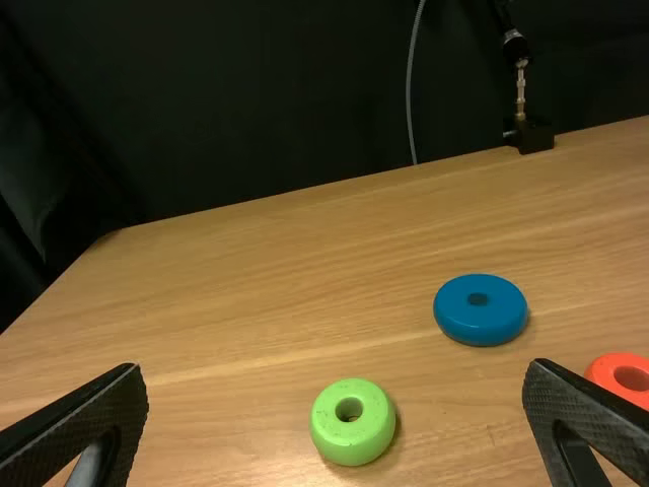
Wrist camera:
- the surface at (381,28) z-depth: 596 millimeters
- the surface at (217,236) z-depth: 535 millimeters
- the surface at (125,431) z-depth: 73 millimeters
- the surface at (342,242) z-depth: 447 millimeters
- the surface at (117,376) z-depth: 75 millimeters
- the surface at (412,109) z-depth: 657 millimeters
